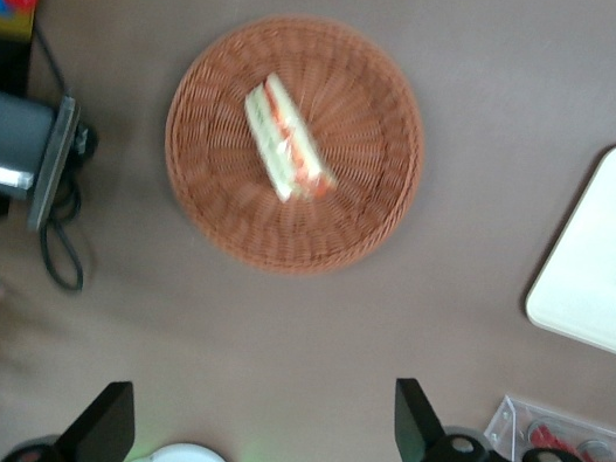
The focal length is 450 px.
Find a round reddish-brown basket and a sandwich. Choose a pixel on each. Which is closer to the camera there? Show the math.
Round reddish-brown basket: at (350, 228), depth ≈ 57.0 cm
Sandwich: at (288, 139), depth ≈ 46.7 cm
Compare the depths: 46.7 < 57.0
Closer to the camera: sandwich
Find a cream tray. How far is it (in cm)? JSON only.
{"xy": [608, 269], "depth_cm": 61.3}
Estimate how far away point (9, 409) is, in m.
0.679
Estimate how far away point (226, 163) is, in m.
0.564
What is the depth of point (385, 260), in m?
0.613
